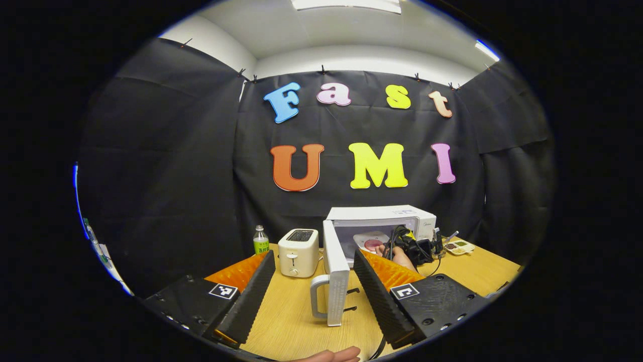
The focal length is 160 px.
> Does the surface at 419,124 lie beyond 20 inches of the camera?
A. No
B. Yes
B.
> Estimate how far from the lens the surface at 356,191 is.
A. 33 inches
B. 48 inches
A.
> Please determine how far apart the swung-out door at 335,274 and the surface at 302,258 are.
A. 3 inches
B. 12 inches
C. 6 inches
B.
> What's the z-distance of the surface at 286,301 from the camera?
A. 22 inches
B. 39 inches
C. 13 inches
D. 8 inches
C.
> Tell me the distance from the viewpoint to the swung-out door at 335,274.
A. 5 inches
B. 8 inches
B.
